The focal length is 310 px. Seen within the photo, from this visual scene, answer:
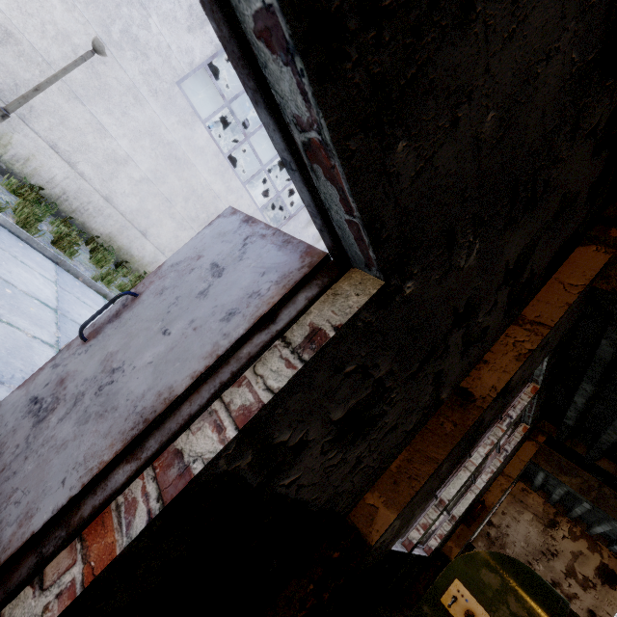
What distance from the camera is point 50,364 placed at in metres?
1.97

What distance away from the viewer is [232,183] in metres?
10.6

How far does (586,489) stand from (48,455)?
8697 millimetres

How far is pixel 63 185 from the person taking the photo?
26.7ft

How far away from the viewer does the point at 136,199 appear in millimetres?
9203

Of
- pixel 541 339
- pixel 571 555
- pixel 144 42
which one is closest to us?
pixel 541 339

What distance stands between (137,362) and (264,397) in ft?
2.63

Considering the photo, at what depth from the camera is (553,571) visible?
9.37 meters

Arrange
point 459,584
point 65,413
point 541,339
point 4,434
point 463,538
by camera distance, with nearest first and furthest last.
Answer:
point 65,413 < point 4,434 < point 541,339 < point 459,584 < point 463,538

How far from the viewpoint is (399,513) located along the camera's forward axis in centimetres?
214

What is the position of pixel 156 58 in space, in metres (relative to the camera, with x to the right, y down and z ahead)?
(-4.00, -6.59, 8.12)

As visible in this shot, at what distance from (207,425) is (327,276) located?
2.67 feet

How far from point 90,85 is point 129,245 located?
4.07 metres

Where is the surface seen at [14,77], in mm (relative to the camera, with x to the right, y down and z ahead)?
(-6553, -5154, 6887)

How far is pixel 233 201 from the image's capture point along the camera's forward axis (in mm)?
10938

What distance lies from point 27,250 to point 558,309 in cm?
725

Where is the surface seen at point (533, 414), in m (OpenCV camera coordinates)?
(4.17, 1.96, 5.72)

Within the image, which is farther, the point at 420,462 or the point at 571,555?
the point at 571,555

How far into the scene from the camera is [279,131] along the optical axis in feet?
3.23

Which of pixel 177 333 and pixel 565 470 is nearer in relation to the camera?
pixel 177 333

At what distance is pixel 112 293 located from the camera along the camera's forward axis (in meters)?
7.09

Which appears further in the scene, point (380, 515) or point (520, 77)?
point (380, 515)

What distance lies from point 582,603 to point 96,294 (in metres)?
15.1
